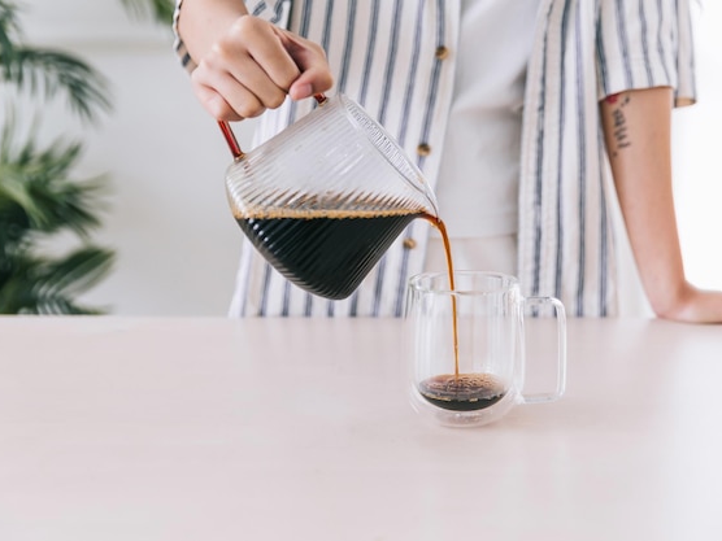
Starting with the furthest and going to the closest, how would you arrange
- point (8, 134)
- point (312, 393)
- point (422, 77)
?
point (8, 134)
point (422, 77)
point (312, 393)

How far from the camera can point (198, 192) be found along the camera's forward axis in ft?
7.61

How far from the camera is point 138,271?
2.36 m

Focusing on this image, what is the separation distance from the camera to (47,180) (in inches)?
80.2

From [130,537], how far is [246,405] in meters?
0.23

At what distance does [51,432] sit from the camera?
0.67 metres

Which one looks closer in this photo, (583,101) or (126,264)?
(583,101)

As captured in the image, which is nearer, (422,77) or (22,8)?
(422,77)

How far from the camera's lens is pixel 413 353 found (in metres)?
0.68

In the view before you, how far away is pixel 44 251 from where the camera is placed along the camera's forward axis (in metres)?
2.30

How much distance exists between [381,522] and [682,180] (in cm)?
217

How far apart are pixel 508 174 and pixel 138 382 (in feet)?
2.05

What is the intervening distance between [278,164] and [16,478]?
289 millimetres

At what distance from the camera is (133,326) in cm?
104

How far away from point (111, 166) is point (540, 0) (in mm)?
1459

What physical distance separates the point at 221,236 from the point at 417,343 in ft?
5.73

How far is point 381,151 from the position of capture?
0.64m

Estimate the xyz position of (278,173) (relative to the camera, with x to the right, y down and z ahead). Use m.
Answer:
(-0.06, -0.07, 0.64)

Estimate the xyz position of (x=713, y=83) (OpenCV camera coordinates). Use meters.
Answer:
(0.99, -0.52, 2.36)

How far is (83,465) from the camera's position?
60 centimetres

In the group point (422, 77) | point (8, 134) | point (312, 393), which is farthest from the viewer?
point (8, 134)

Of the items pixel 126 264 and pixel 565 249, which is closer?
pixel 565 249

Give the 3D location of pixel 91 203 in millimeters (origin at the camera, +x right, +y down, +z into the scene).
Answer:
(-705, -177, 2216)
